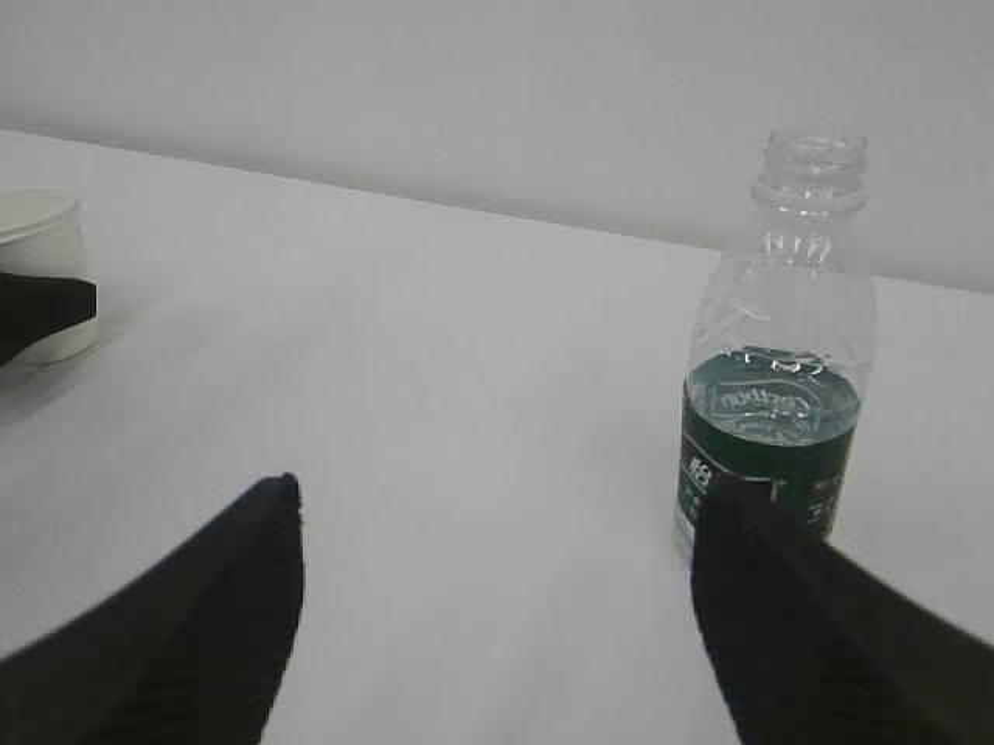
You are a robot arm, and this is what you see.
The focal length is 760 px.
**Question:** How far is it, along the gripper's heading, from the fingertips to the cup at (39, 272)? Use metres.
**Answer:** about 0.294 m

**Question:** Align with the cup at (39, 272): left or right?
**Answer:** left

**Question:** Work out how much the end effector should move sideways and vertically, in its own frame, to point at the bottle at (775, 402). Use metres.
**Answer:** 0.092 m right / 0.045 m down

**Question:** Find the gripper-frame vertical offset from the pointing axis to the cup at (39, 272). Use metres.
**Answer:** 0.061 m down

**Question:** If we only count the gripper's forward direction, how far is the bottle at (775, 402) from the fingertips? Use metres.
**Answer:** about 0.112 m

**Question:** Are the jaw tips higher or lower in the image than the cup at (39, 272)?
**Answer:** lower

